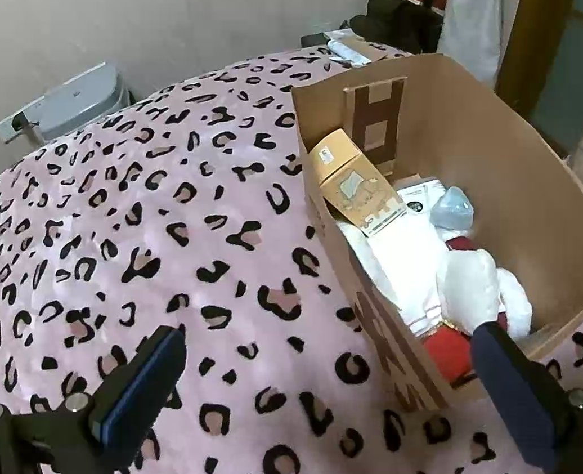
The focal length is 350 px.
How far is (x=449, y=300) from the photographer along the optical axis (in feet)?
0.775

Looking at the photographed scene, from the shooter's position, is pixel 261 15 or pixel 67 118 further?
pixel 261 15

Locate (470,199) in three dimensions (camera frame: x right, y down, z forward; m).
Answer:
(0.164, -0.034, 0.290)

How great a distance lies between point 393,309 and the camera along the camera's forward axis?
15.1 centimetres

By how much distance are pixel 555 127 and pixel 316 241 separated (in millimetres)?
1315

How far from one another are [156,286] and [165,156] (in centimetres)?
20.2

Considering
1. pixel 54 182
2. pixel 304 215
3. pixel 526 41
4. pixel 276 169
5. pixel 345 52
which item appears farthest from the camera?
pixel 526 41

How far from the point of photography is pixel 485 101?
22.2 cm

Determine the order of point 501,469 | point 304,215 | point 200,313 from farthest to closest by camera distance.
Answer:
1. point 304,215
2. point 200,313
3. point 501,469

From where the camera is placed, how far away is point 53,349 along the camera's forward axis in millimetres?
291

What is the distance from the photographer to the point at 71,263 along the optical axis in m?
0.355

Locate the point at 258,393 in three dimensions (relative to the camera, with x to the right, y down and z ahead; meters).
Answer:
(-0.030, 0.128, 0.266)

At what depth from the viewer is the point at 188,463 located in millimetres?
235

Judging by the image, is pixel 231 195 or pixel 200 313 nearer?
pixel 200 313

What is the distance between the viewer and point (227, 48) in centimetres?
111.1

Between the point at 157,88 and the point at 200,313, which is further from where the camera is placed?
the point at 157,88

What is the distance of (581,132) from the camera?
3.040ft

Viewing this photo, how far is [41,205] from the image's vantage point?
42.8 cm

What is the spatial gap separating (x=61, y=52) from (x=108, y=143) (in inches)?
29.42

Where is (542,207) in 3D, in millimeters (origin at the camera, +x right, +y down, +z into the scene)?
(179, -20, 201)

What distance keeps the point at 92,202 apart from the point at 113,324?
0.637ft

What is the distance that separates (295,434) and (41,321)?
297 millimetres

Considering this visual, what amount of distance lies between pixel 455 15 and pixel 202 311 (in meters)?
1.219
